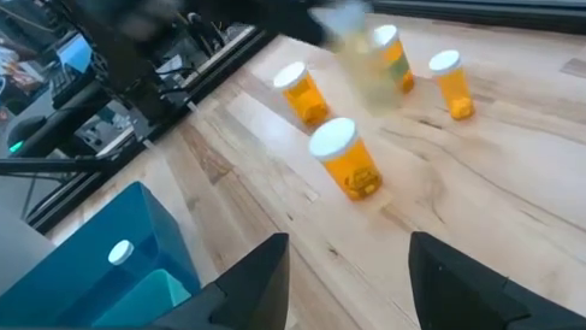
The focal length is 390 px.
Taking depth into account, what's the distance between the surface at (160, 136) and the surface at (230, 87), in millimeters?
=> 170mm.
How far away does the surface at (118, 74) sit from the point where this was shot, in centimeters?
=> 67.2cm.
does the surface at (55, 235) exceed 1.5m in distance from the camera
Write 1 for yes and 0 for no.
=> 0
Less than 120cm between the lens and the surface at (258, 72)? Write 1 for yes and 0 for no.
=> 1
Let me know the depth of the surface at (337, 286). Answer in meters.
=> 0.310m.
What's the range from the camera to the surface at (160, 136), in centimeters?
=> 78.5cm.
